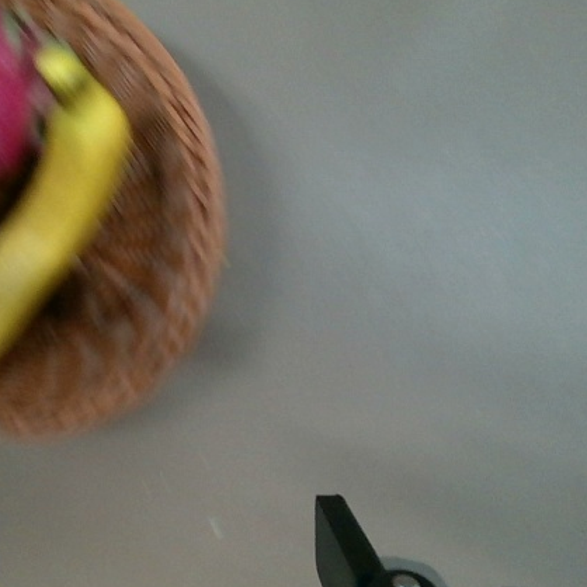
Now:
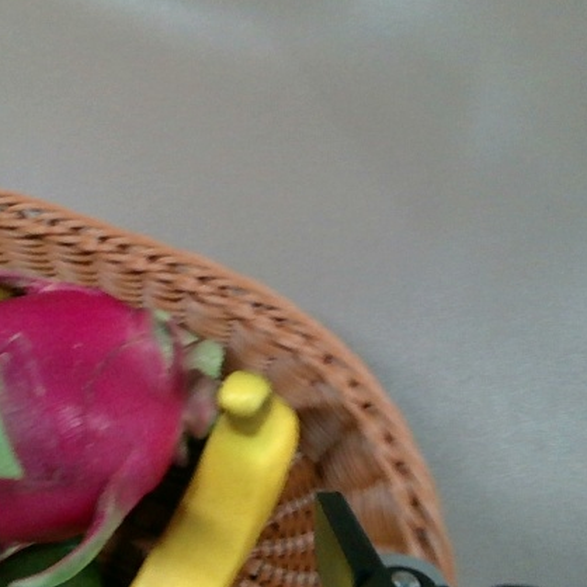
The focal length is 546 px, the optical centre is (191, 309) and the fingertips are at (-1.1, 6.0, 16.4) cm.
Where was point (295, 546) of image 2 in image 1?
[133, 230]
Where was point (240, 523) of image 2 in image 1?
[76, 193]
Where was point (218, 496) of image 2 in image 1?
[56, 169]
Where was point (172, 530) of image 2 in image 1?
[24, 196]
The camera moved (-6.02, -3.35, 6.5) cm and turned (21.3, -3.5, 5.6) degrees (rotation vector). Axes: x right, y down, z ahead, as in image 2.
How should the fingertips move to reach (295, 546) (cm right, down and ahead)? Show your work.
Same point in image 1: (133, 230)
Lens distortion: small
With the camera's turn undone = (133, 230) rotated by (-21.3, 3.5, -5.6) degrees = (169, 440)
Disparity in x = 169 - 295 = -126 px
Pixels from centre = 169 - 191 = -22 px
Depth = (focal length * move right - pixels from centre * move ahead) / disparity = (546 * (-6.02) - (-22) * 6.5) / (-126) = (-3286.92 - (-143)) / (-126) = -3143.92 / (-126) = 25.0 cm
Right of the camera ≈ 4.8 cm
Down from the camera ≈ 11.0 cm
From the fingertips = (right, down, depth) - fingertips = (4.8, 11.0, 25.0) - (-1.1, 6.0, 16.4) = (5.9, 5.0, 8.6) cm
Between the fingers? no
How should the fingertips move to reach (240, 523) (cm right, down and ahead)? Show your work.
Same point in image 1: (76, 193)
Lens distortion: small
With the camera's turn undone = (76, 193) rotated by (-21.3, 3.5, -5.6) degrees = (111, 408)
Disparity in x = 111 - 240 = -129 px
Pixels from centre = 111 - 191 = -80 px
Depth = (focal length * move right - pixels from centre * move ahead) / disparity = (546 * (-6.02) - (-80) * 6.5) / (-129) = (-3286.92 - (-520)) / (-129) = -2766.92 / (-129) = 21.4 cm
Right of the camera = (x - centre x) * depth / focal length = (240 - 191) * 21.4 / 546 = 1.9 cm
Down from the camera = (y - centre y) * depth / focal length = (523 - 309) * 21.4 / 546 = 8.4 cm
From the fingertips = (right, down, depth) - fingertips = (1.9, 8.4, 21.4) - (-1.1, 6.0, 16.4) = (3.0, 2.4, 5.0) cm
Between the fingers? no
